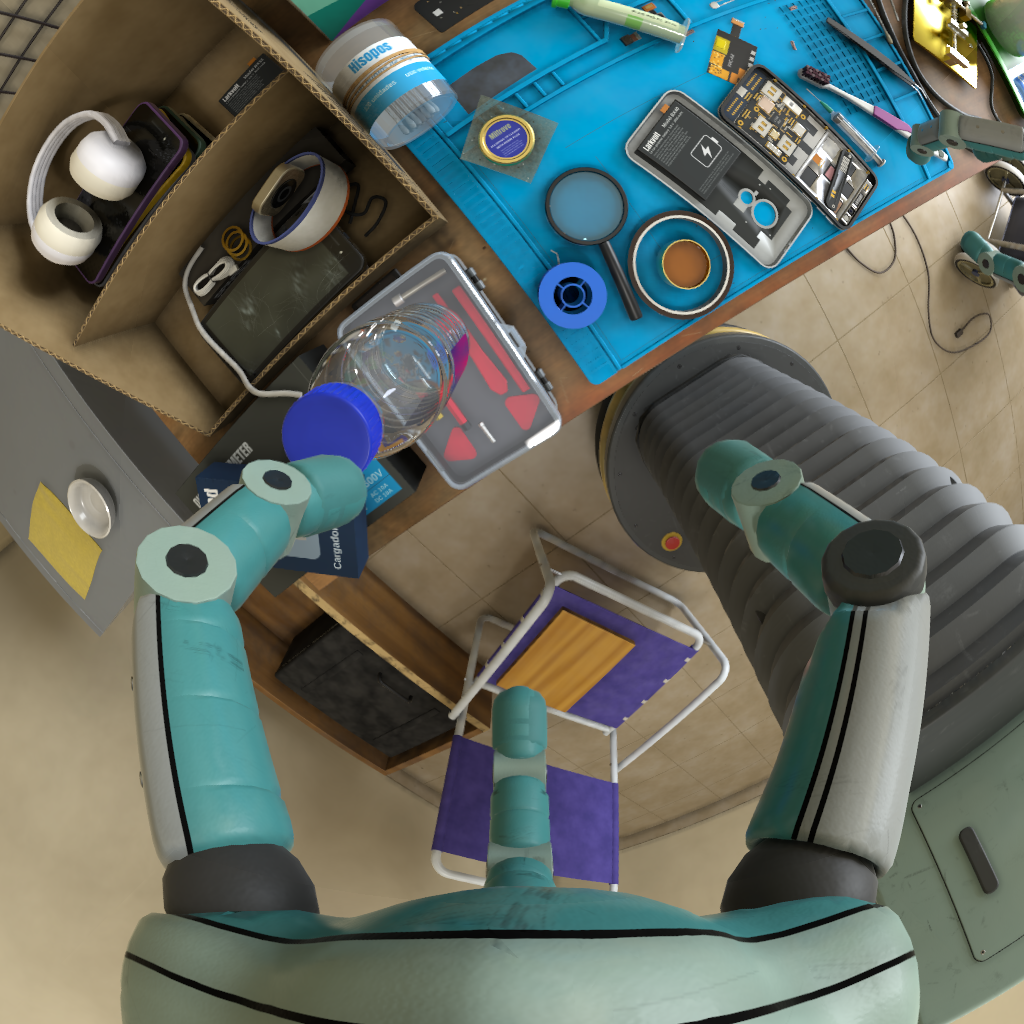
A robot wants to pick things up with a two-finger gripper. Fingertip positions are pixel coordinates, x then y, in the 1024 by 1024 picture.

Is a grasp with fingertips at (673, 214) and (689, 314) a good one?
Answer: Yes

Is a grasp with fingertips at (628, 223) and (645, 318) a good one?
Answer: No

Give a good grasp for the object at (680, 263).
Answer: [[679, 227], [681, 301]]

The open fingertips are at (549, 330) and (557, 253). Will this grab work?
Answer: Yes

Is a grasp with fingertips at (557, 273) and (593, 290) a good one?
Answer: No

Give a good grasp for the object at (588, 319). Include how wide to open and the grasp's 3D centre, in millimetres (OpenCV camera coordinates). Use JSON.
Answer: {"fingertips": [[548, 334], [591, 253]], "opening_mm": 71, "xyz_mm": [44, -164, 350]}

